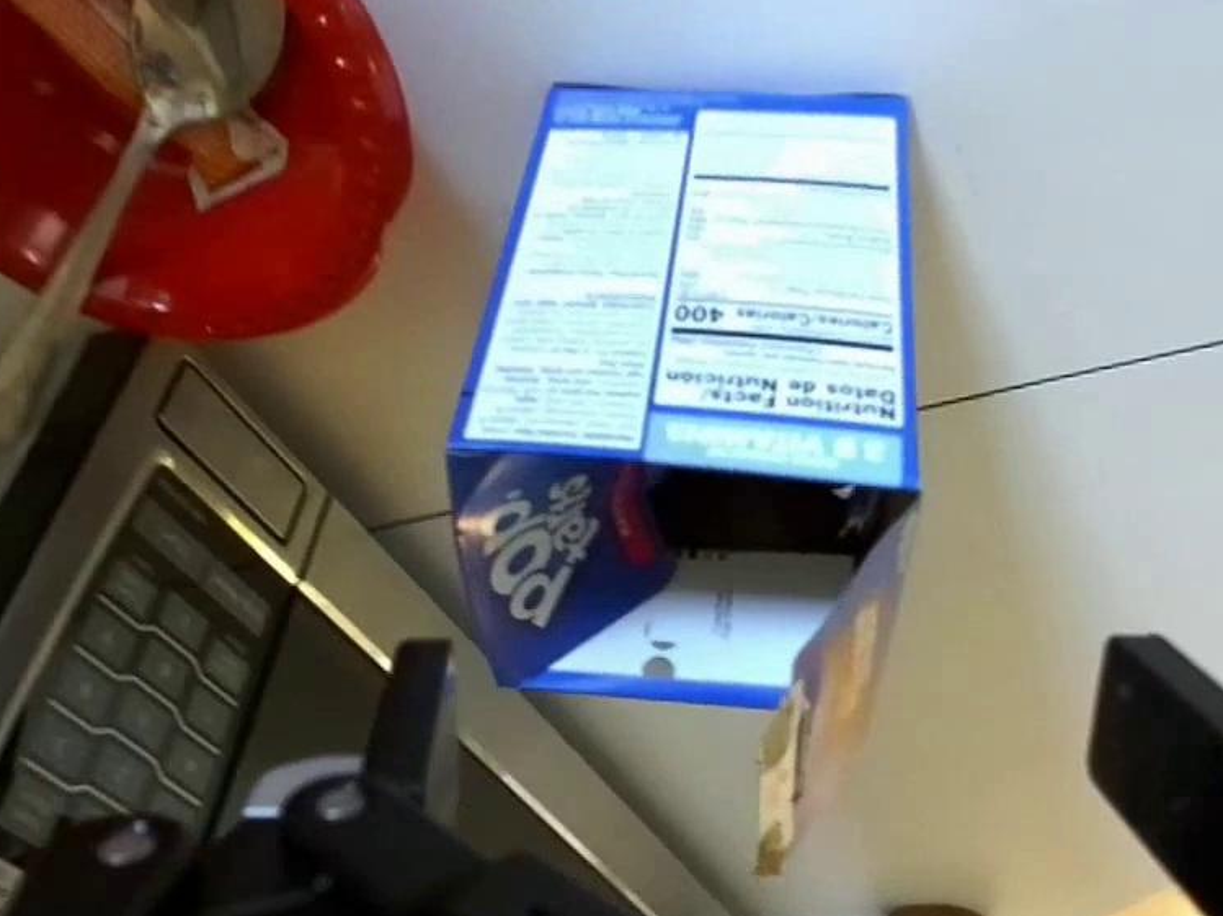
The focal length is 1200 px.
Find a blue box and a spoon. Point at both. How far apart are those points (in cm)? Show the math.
Blue box: at (684, 443), depth: about 24.0 cm
Spoon: at (204, 10), depth: about 30.9 cm
Gap across the image: about 16.5 cm
Depth gap = 30.9 - 24.0 = 6.9 cm
Distance = sqrt(gap across the image^2 + depth gap^2) = sqrt(16.5^2 + 6.9^2) = 17.9 cm
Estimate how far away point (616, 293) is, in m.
0.270
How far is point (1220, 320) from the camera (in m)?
0.351
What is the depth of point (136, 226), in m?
0.347
